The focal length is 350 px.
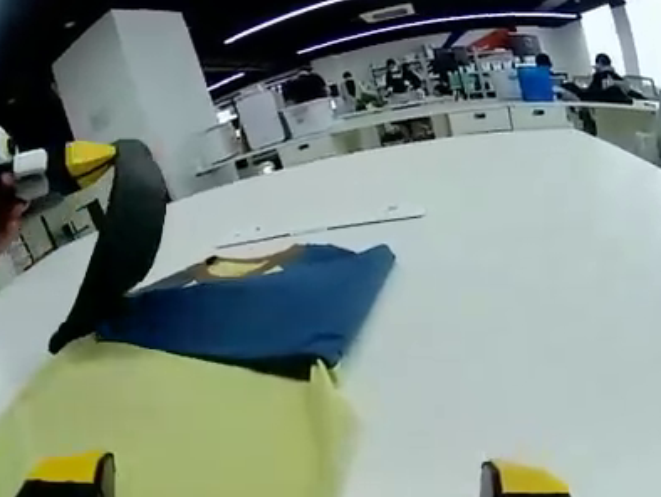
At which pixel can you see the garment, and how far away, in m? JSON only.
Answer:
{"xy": [190, 479], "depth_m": 0.141}

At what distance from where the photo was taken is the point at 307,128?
2314 millimetres

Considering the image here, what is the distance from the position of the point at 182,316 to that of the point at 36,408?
176mm

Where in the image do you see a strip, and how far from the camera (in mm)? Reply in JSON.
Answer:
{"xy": [333, 224], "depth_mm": 457}

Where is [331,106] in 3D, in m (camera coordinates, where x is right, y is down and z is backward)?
(0.025, -1.036, -2.440)

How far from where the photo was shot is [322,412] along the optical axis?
0.166m

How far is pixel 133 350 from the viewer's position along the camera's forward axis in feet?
0.911

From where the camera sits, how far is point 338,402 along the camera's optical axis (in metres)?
0.171

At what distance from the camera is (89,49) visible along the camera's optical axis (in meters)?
2.171

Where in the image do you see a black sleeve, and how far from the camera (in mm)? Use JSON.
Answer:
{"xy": [114, 244], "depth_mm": 267}

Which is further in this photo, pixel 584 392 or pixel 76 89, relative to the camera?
pixel 76 89

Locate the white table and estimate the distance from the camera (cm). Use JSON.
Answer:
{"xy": [577, 301], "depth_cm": 19.7}

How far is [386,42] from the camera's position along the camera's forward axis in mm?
5539

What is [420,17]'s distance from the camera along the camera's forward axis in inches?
205.05

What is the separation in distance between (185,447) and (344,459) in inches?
3.59

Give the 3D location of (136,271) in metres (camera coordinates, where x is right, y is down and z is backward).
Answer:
(-0.183, 0.018, -0.300)

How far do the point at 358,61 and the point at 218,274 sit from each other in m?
6.389

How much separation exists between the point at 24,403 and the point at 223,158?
8.207ft

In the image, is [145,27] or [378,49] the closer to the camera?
[145,27]

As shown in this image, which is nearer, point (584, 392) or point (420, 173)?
point (584, 392)

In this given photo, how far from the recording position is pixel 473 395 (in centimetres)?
15.8
